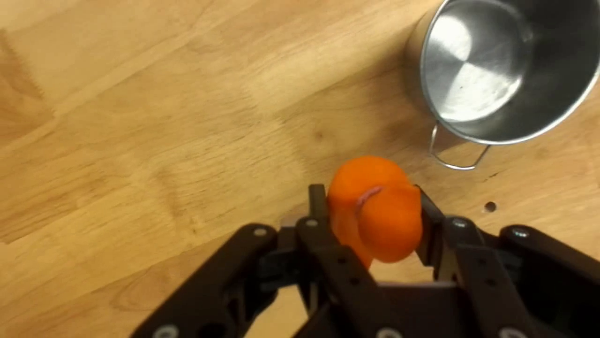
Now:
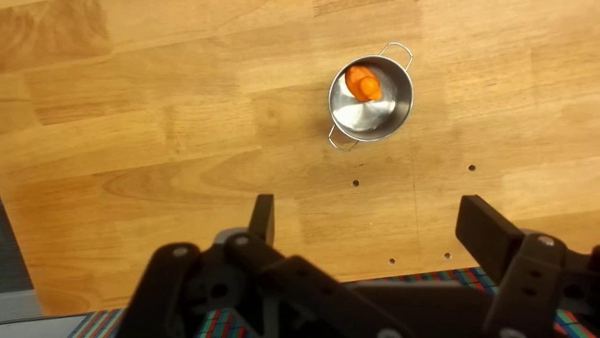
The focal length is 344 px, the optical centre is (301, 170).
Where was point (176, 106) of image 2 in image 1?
[170, 166]
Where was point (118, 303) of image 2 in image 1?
out of view
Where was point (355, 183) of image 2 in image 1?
[489, 207]
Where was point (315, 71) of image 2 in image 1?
[375, 42]
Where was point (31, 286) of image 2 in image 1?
out of view
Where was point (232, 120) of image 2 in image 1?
[260, 163]
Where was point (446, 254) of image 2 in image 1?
out of view
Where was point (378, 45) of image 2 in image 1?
out of view
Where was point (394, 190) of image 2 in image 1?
[564, 201]
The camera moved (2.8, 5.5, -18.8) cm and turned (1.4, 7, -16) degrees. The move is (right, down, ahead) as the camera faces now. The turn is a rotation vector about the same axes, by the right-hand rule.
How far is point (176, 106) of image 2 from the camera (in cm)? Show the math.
Same point in image 1: (170, 166)
Lens distortion: small
Without the rotation = (170, 166) rotated by (-1.4, -7, 16) degrees = (126, 130)
Parallax in x = 126 - 176 = -50 px
Pixels from centre = 126 - 301 = -175 px
Depth = (focal length · move right - pixels from centre · move ahead) / parallax = (344 · 2.8 - (-175) · (-18.8)) / (-50) = (963.2 - 3290) / (-50) = -2326.8 / (-50) = 46.5 cm
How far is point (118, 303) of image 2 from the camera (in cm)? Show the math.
Same point in image 1: out of view, so can't triangulate
Depth by eye ≈ 54.8 cm
